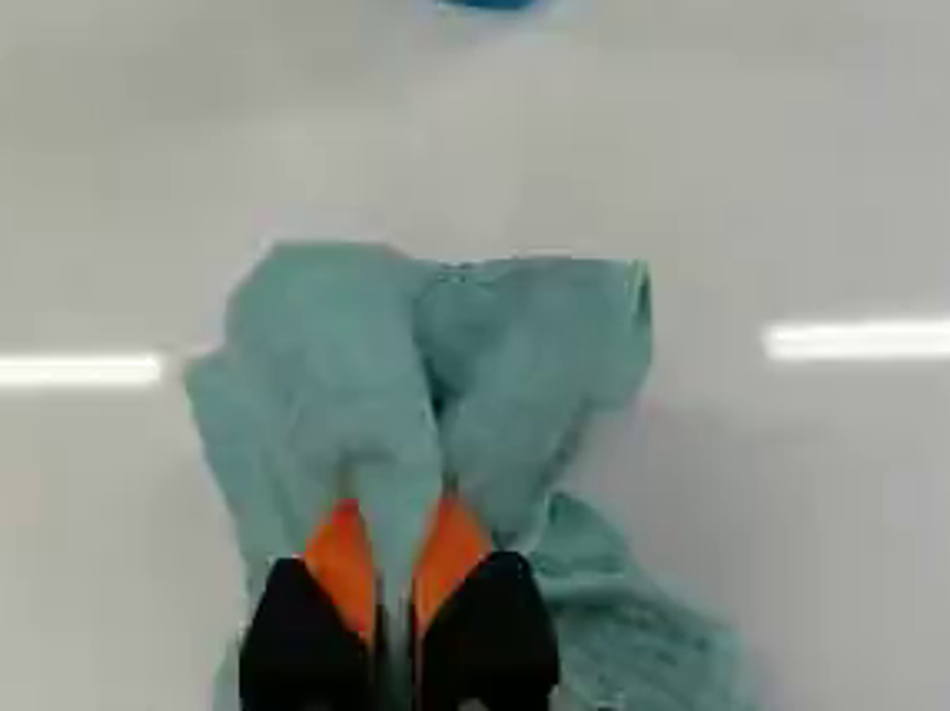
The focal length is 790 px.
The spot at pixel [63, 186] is 0 inches above the table.
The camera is 10 inches above the table.
